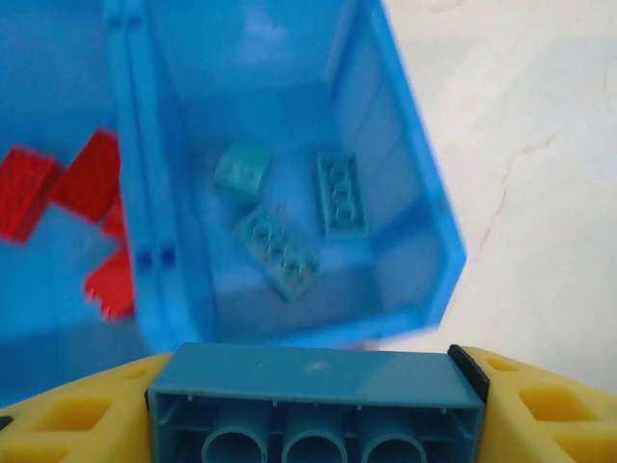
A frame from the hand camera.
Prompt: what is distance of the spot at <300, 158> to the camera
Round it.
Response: The camera is 32 centimeters from the spot at <300, 158>.

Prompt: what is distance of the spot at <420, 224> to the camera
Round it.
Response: The camera is 22 centimeters from the spot at <420, 224>.

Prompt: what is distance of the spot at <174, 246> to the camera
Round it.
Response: The camera is 18 centimeters from the spot at <174, 246>.

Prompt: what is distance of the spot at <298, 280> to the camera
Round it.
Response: The camera is 27 centimeters from the spot at <298, 280>.

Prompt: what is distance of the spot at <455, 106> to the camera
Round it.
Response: The camera is 36 centimeters from the spot at <455, 106>.

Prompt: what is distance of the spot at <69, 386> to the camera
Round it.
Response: The camera is 7 centimeters from the spot at <69, 386>.

